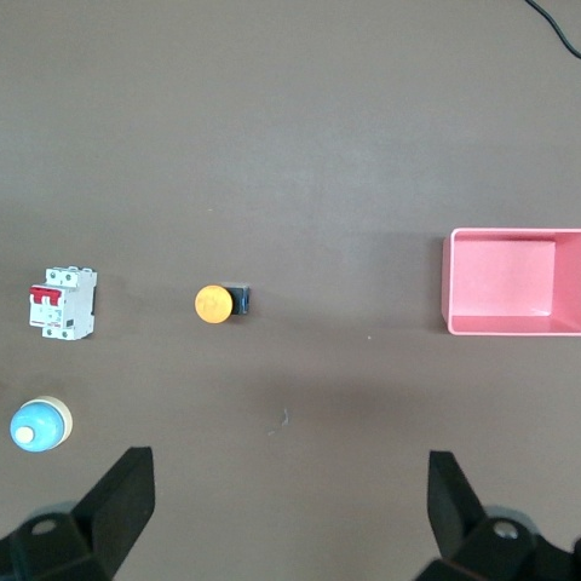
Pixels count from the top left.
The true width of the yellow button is 4 cm.
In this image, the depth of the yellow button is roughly 47 cm.
